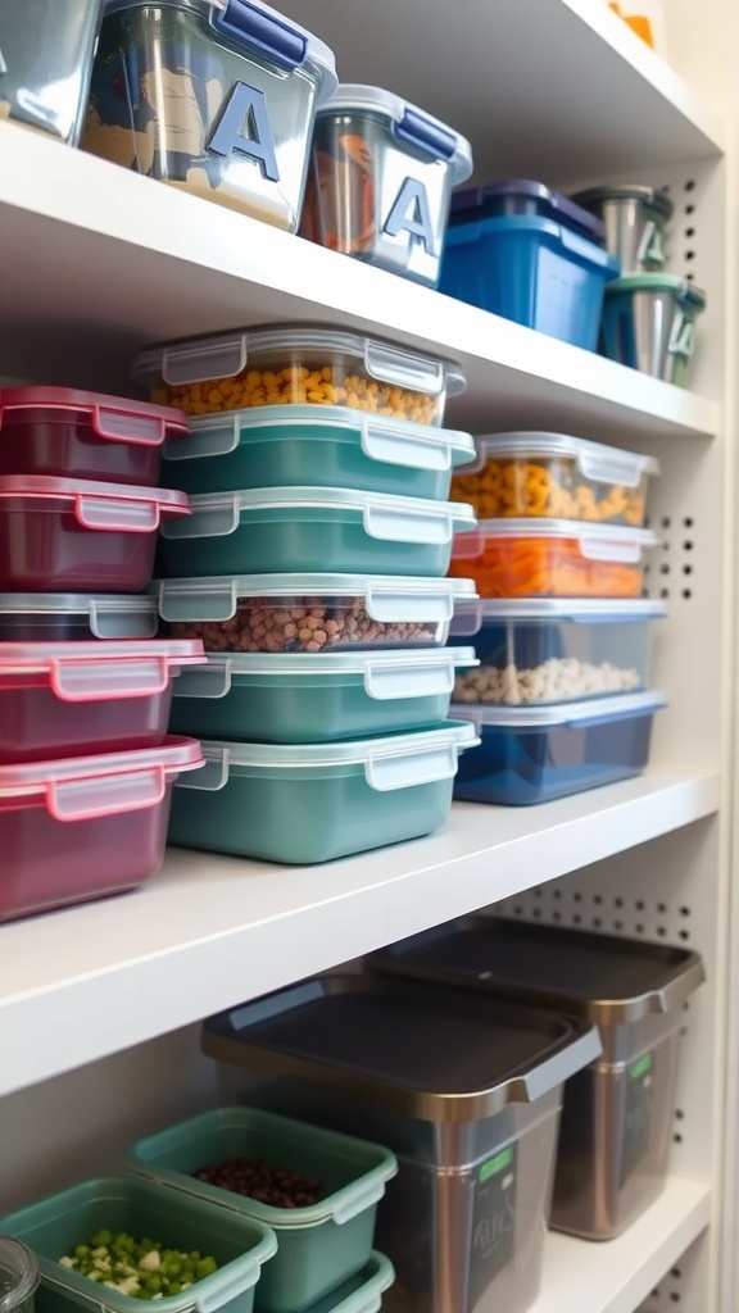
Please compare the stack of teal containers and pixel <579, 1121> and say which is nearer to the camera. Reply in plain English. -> The stack of teal containers is closest.
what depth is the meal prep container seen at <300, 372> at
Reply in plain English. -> Roughly 1075 mm.
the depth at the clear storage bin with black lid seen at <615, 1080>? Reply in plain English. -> It's roughly 1372 mm from the lens.
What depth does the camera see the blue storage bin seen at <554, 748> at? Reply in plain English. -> Somewhere near 1313 mm.
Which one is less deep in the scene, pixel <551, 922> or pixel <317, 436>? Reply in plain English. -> Pixel <317, 436>, it seems.
